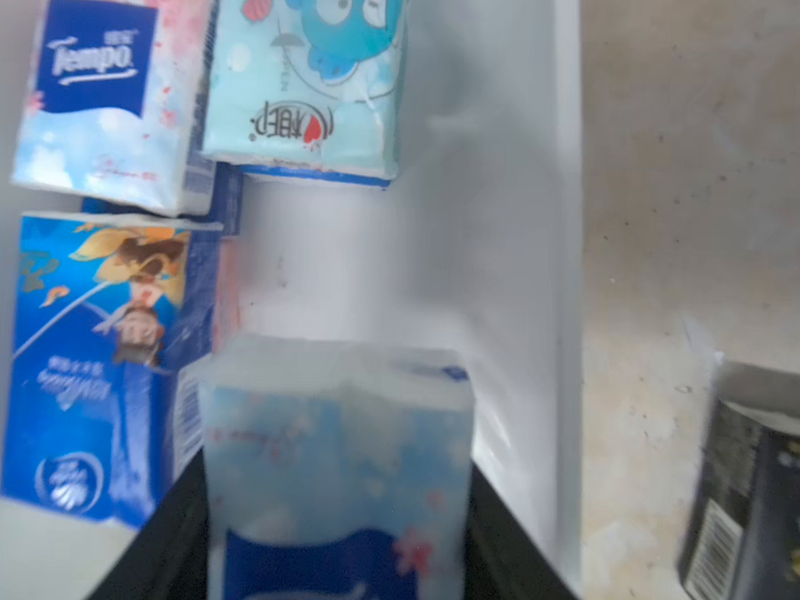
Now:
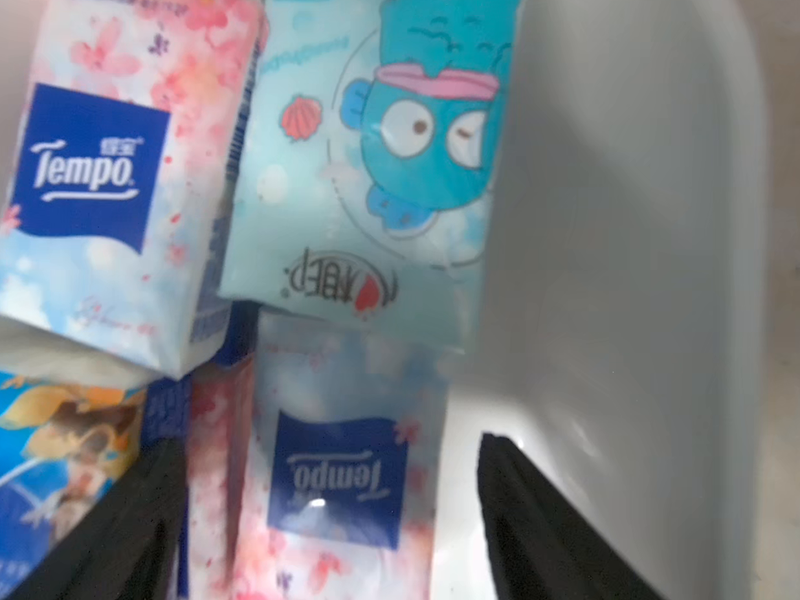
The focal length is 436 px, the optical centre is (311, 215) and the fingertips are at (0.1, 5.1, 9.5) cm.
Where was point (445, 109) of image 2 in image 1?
out of view
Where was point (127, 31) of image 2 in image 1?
out of view
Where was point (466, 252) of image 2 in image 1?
[380, 88]
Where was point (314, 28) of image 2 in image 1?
out of view
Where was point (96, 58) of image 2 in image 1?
out of view
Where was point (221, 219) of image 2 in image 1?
[202, 95]
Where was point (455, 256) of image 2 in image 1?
[372, 92]
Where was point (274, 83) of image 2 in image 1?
out of view
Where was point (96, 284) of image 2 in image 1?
[107, 144]
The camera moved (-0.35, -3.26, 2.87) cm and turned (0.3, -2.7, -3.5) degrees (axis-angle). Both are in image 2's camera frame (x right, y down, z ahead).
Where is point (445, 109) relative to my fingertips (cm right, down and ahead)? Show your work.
Same point in image 1: out of view, so can't triangulate
Depth by eye ≈ 7.7 cm
Right of the camera = (x − centre x) × depth / focal length = (445 − 311) × 7.7 / 436 = 2.4 cm
Down from the camera = (y − centre y) × depth / focal length = (109 − 215) × 7.7 / 436 = -1.9 cm
From the fingertips = (right, down, depth) − fingertips = (2.4, -1.9, 7.7) − (0.1, 5.1, 9.5) = (2.3, -7.0, -1.8) cm
Between the fingers? no
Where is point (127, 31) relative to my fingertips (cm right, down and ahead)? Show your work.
Same point in image 1: out of view, so can't triangulate
Depth by eye ≈ 8.8 cm
Right of the camera ≈ -3.8 cm
Down from the camera ≈ -3.5 cm
From the fingertips = (right, down, depth) − fingertips = (-3.8, -3.5, 8.8) − (0.1, 5.1, 9.5) = (-3.9, -8.6, -0.7) cm
Between the fingers? no
